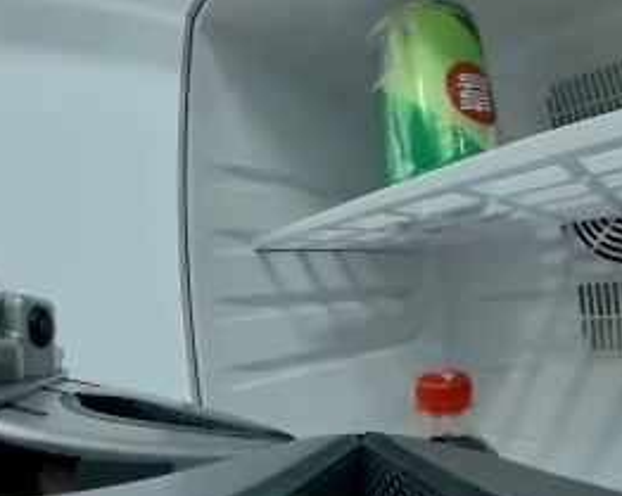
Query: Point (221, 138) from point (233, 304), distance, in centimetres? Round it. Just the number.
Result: 10
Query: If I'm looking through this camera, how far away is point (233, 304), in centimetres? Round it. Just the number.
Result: 21
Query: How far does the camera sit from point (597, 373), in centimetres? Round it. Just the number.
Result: 19
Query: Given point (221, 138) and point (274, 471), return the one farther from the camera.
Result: point (221, 138)
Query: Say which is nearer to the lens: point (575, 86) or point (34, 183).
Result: point (575, 86)
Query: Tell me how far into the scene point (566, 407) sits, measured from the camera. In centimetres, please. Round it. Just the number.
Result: 21
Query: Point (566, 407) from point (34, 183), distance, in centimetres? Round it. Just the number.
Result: 86
